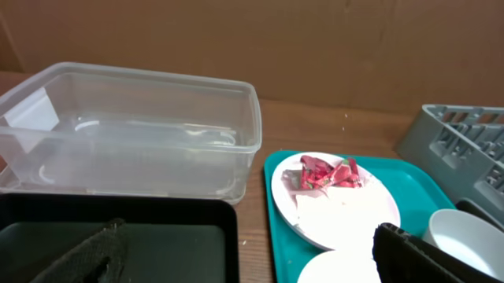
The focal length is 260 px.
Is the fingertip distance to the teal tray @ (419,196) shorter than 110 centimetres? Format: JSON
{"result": true}
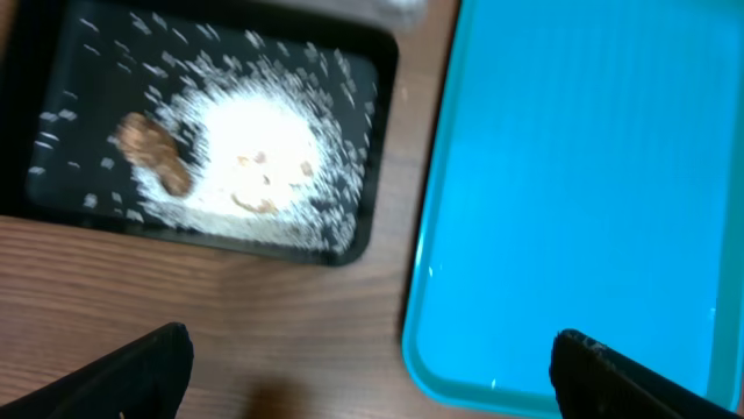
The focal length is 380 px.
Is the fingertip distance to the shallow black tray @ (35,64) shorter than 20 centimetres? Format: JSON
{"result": false}
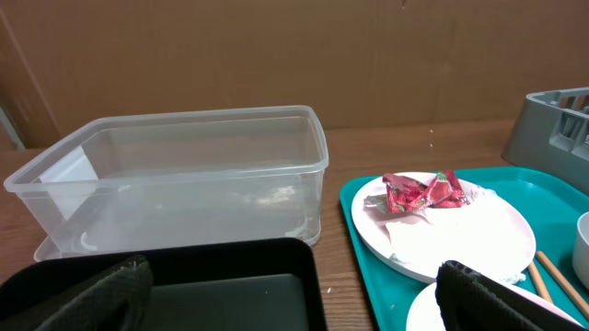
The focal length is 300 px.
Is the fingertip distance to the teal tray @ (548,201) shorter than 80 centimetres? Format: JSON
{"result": true}
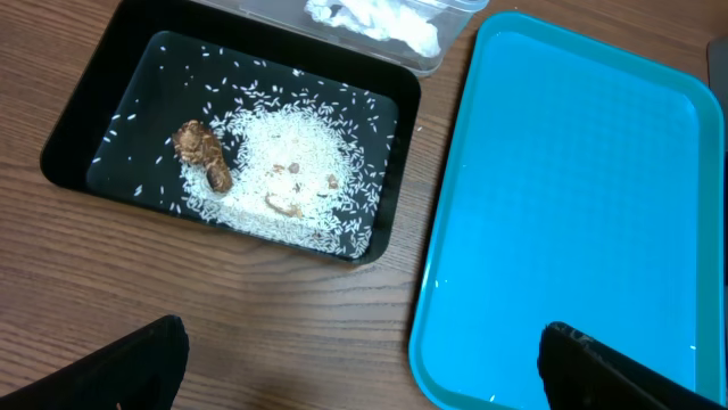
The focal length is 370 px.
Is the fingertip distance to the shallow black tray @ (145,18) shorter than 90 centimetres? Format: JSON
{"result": true}
